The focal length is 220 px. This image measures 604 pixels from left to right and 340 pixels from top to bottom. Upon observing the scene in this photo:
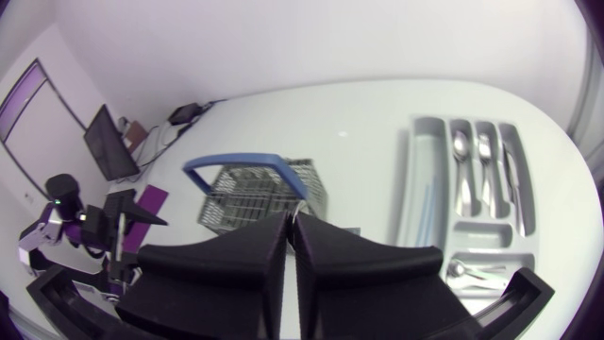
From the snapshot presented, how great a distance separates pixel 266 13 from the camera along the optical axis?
0.608 meters

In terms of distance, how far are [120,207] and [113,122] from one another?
746 mm

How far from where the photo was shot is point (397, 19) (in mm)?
475

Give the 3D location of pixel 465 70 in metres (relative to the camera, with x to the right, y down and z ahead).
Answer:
(0.553, -0.285, 0.478)

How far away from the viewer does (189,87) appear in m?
1.080

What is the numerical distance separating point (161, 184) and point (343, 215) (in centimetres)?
75.3

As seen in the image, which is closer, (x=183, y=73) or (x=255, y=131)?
(x=255, y=131)

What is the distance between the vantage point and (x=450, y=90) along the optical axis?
1.621 ft

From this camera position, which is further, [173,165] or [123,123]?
[123,123]

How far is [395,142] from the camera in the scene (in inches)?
18.41

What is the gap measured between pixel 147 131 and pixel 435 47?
96.97 inches

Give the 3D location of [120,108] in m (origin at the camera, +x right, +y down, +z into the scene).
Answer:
(-1.915, -0.566, 1.757)

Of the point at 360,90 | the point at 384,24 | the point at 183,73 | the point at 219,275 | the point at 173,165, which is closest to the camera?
the point at 219,275

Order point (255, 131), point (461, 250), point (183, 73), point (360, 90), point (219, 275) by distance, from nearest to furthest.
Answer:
point (219, 275) → point (461, 250) → point (360, 90) → point (255, 131) → point (183, 73)

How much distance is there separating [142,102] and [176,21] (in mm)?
1042

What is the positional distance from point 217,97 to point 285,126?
0.592 meters

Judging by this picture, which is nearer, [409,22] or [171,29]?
[409,22]

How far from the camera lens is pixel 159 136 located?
3.976 ft

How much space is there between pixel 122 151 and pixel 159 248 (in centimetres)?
108.3

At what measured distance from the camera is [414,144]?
15.81 inches

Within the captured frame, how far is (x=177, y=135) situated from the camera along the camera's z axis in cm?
101.7

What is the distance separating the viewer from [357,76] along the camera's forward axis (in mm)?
699

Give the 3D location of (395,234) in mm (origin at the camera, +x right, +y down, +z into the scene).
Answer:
(183, 135, 336)
